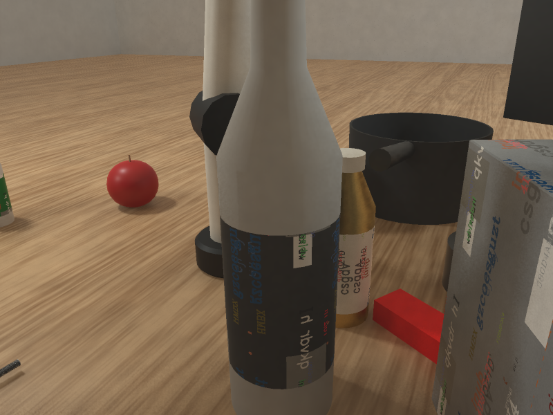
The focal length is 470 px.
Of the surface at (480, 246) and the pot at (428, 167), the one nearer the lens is the surface at (480, 246).
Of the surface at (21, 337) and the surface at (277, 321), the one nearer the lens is the surface at (277, 321).
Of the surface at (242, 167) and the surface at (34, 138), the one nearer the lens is the surface at (242, 167).
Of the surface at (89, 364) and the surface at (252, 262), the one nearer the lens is the surface at (252, 262).
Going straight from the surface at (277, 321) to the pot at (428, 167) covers 39.2 cm.
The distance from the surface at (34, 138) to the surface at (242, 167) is 104.5 cm.
